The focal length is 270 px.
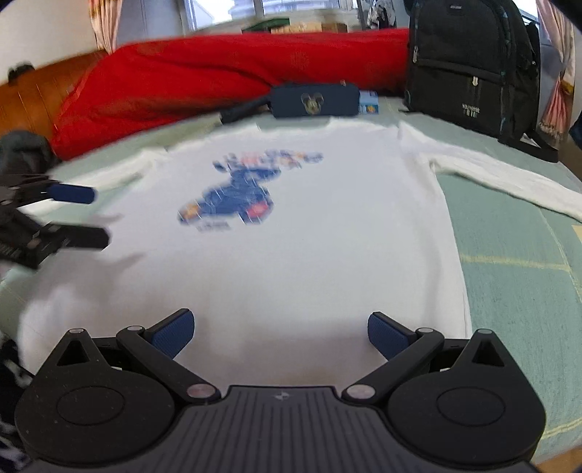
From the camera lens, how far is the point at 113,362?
0.246ft

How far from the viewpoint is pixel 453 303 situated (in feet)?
0.49

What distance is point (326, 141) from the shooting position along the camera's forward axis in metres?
0.38

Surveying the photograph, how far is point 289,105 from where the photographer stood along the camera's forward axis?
0.55 meters

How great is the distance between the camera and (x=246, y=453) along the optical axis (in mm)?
38

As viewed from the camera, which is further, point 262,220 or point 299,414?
point 262,220

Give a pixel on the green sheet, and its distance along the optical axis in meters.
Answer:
(509, 254), 0.175 meters

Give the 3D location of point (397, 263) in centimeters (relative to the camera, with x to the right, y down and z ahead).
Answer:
(8.4, 1.0, 18.3)

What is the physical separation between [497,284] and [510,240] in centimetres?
6.8

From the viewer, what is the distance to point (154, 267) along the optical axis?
0.22 meters

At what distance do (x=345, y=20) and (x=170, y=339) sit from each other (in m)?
2.60

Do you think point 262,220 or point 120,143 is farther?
point 120,143

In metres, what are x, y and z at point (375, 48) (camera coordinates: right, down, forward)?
(0.260, -0.556, 0.566)

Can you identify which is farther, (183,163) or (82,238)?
(183,163)

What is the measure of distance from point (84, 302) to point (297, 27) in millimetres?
1974

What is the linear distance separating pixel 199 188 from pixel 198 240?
0.11 meters

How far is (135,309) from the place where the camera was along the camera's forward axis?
0.607ft

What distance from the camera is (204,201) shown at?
0.947ft
